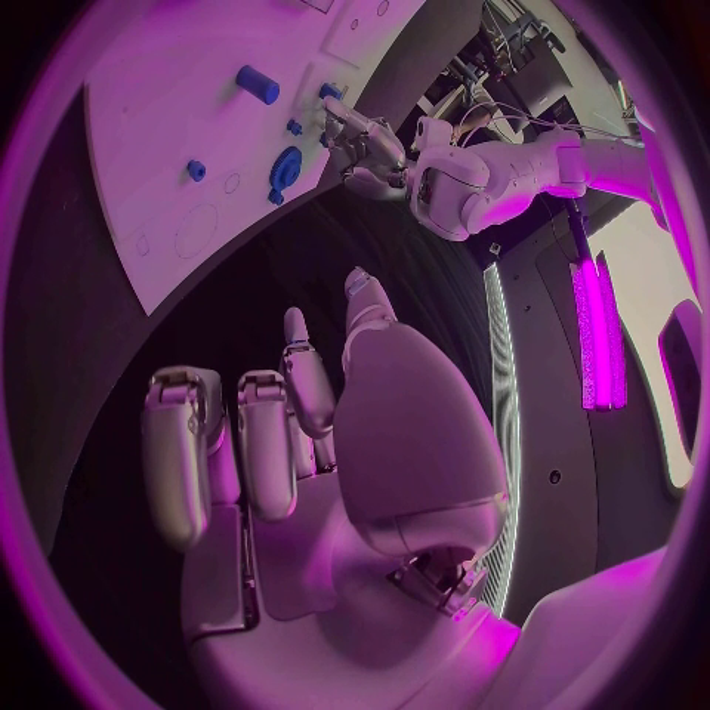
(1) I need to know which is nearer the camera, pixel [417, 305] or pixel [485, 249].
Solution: pixel [417, 305]
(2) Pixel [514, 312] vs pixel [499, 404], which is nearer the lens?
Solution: pixel [499, 404]
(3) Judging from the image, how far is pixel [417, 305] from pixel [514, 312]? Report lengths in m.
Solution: 1.33 meters
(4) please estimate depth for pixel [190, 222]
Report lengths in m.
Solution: 0.16 meters
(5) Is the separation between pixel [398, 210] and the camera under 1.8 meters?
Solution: yep
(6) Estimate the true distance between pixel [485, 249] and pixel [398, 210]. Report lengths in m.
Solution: 1.61 meters
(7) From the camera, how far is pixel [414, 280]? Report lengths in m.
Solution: 1.09 meters
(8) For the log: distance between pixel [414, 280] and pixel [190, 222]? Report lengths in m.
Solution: 1.11 meters
